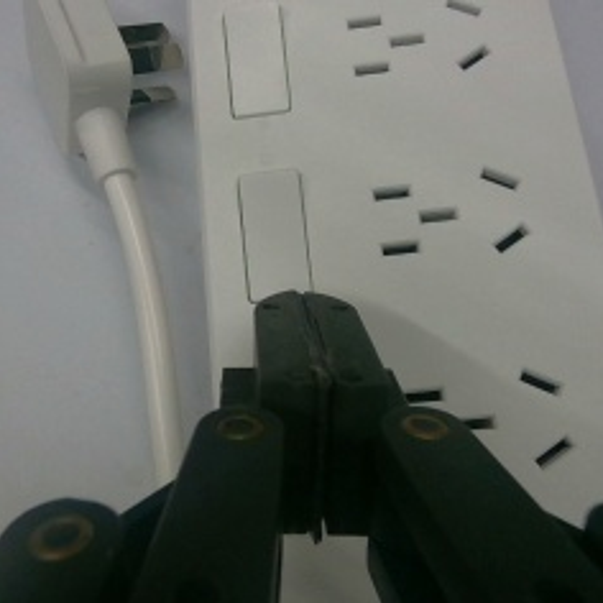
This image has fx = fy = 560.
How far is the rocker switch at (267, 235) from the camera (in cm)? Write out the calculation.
True size ≈ 1.3 cm
Edge pixels: (244, 238), (305, 232)
Apparent size = √((305 − 244)² + (238 − 232)²) = 61 px
Depth = focal length × true size / apparent size = 560 × 1.3 / 61 = 11.9 cm
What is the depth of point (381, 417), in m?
0.073
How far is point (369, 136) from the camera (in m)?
0.124
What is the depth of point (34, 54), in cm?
14.7
